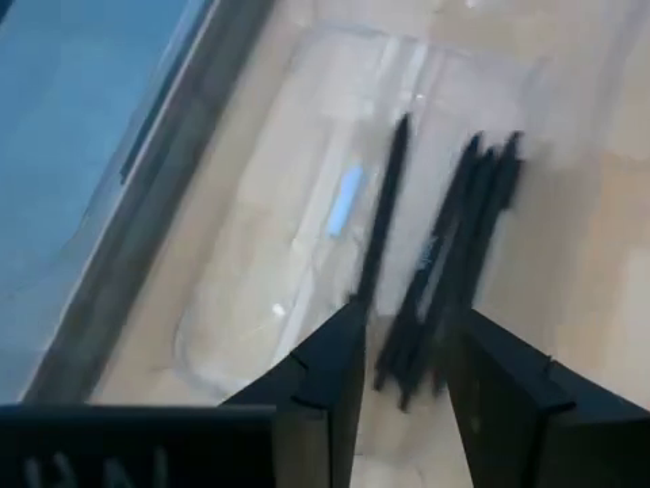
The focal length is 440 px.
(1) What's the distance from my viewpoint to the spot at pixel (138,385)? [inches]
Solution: 9.4 inches
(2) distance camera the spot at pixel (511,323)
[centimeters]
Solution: 21.6 centimeters
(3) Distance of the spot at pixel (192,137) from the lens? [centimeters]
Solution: 26.2 centimeters
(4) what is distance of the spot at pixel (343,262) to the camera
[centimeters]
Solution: 23.6 centimeters
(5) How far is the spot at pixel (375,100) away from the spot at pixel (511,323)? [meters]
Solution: 0.145 meters
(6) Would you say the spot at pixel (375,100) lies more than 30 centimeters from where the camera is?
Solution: no
